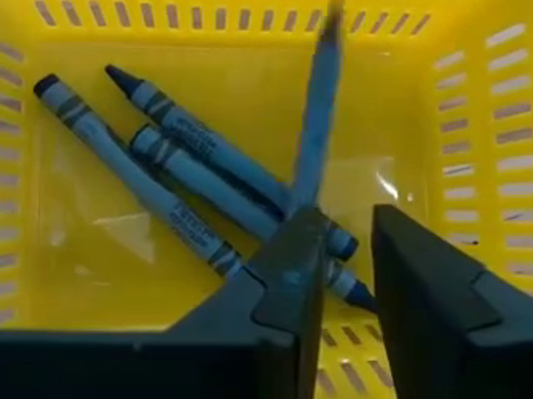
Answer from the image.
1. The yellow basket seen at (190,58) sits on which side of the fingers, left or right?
left
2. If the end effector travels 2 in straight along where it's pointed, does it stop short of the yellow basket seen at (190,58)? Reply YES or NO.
YES
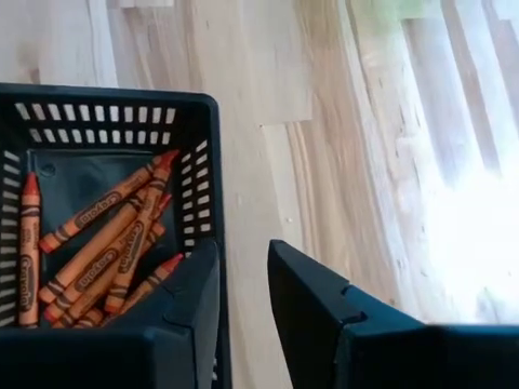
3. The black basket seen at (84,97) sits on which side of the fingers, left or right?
left
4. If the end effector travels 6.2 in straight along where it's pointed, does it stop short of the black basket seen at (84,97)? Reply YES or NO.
NO
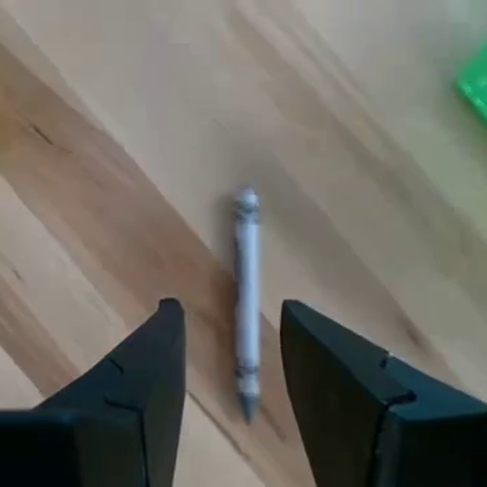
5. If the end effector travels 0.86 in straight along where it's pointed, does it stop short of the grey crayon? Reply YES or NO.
YES
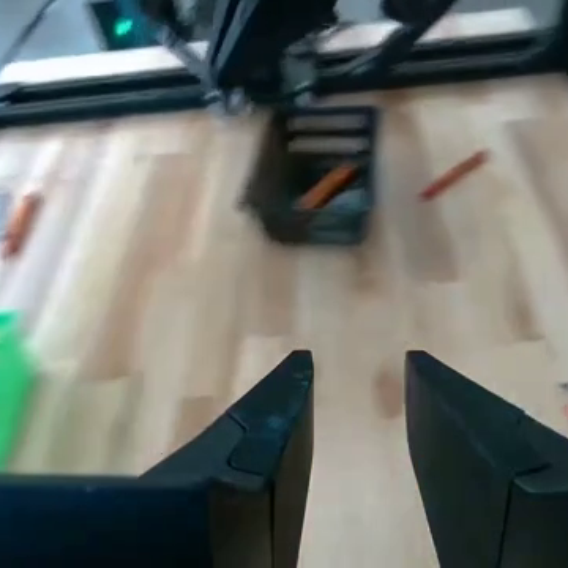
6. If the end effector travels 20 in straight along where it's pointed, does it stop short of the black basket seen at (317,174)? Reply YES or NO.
NO
